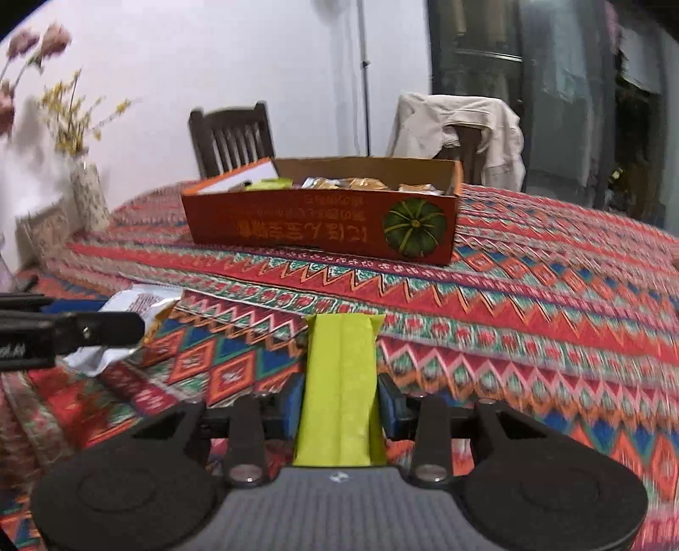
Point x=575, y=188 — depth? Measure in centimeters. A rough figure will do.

174 centimetres

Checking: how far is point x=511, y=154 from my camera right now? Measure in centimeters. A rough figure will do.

96 centimetres

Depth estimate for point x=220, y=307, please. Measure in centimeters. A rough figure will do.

26 centimetres

